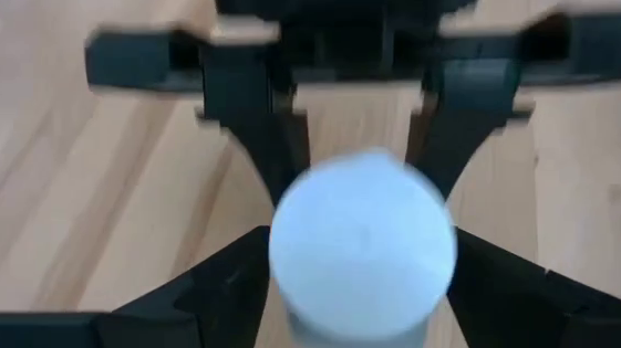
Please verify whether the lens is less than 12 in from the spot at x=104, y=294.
yes
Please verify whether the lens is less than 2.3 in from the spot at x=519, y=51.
no
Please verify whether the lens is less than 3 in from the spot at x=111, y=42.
no
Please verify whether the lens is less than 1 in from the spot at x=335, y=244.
no
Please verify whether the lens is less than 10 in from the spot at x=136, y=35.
yes
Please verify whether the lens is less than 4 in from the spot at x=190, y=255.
no
